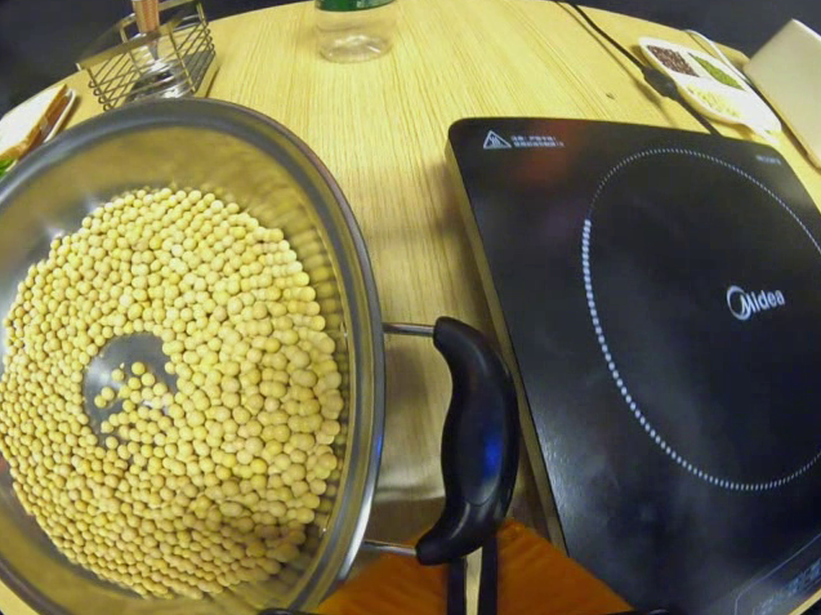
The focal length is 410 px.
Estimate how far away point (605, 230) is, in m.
0.159
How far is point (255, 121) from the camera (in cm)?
13.7
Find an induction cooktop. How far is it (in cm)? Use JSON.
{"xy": [683, 325], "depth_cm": 14.9}
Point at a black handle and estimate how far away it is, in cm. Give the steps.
Position in the image: (482, 415)
Edges: (443, 441), (520, 447)
Span in the image = √((520 - 443)² + (447 - 441)²) = 77 px
Physical span ≈ 2.2 cm
Depth = focal length · physical span / span in the image = 410 · 2.2 / 77 = 11.7 cm
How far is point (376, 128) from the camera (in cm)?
22.1
